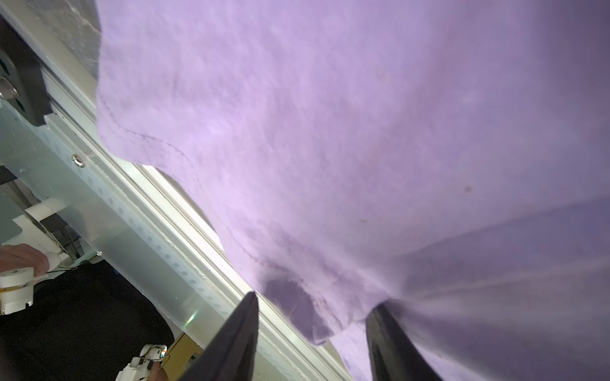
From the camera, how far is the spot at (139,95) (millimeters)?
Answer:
roughly 75 millimetres
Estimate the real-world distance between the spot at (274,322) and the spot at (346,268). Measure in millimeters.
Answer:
roughly 107 millimetres
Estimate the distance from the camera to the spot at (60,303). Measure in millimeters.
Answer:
roughly 585 millimetres
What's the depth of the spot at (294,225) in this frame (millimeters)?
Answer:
roughly 85 millimetres
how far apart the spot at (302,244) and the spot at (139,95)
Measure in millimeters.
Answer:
roughly 79 millimetres
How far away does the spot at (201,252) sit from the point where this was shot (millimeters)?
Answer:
roughly 156 millimetres
